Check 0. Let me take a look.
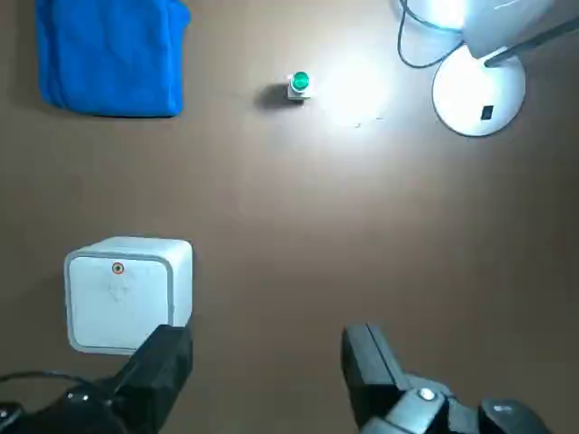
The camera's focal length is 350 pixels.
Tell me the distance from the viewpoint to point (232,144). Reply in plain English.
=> Along the camera's viewing axis, point (232,144) is 55.8 cm out.
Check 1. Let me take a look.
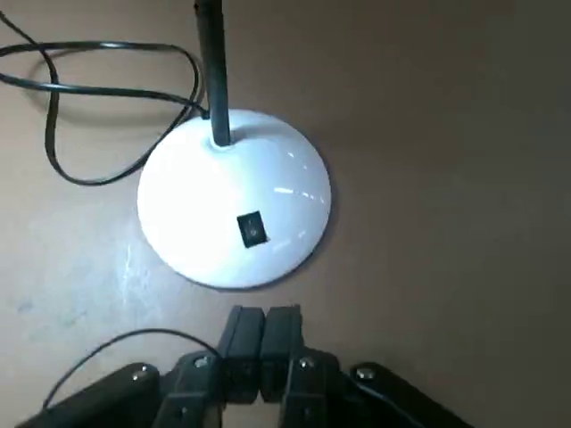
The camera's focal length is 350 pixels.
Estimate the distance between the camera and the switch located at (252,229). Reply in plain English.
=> The distance from the camera to the switch located at (252,229) is 24.1 cm.
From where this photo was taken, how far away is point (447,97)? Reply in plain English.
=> From the viewpoint of this photo, point (447,97) is 31.2 cm away.
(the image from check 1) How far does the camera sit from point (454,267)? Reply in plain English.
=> The distance from the camera to point (454,267) is 26.1 cm.
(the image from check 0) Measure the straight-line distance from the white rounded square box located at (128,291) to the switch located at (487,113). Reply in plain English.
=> Measured point to point, the white rounded square box located at (128,291) and the switch located at (487,113) are 58.8 cm apart.
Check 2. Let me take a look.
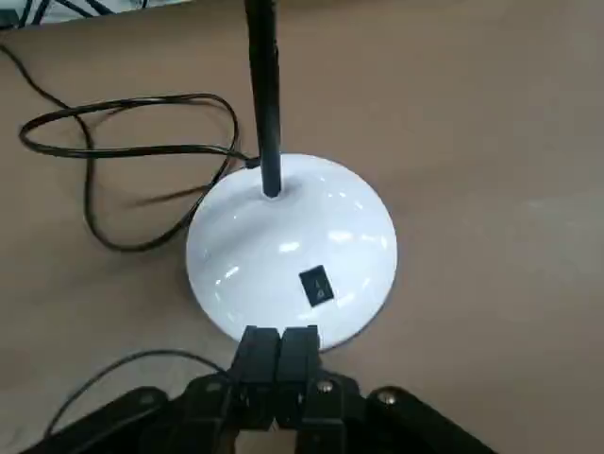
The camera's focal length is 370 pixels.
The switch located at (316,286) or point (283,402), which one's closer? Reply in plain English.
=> Of point (283,402) and the switch located at (316,286), nearest the camera position is point (283,402).
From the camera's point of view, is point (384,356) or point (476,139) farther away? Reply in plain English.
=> For point (476,139) versus point (384,356), the deeper object is point (476,139).
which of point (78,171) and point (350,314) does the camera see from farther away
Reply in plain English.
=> In this photo, of point (78,171) and point (350,314), the more distant one is point (78,171).
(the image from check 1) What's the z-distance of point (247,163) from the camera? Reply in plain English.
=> Point (247,163) appears at a camera distance of 25.4 cm.
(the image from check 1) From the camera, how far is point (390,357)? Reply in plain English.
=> The scene depth at point (390,357) is 23.5 cm.
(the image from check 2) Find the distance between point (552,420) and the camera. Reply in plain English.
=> The scene depth at point (552,420) is 21.2 cm.
